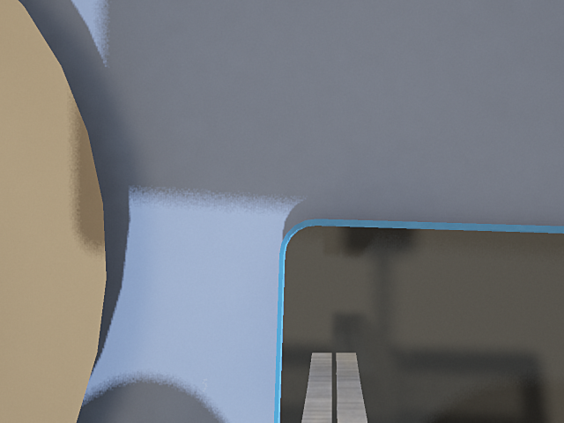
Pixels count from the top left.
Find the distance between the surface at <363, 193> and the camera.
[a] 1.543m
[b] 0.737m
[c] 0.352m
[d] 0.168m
[d] 0.168m
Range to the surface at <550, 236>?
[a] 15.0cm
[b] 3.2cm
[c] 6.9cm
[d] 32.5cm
[a] 15.0cm
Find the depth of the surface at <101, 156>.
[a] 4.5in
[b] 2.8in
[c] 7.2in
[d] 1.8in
[c] 7.2in
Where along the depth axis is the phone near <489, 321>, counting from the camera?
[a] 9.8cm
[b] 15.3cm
[b] 15.3cm
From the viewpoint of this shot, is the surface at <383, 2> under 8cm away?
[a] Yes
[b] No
[b] No
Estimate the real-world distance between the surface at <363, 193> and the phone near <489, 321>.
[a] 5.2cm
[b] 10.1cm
[a] 5.2cm
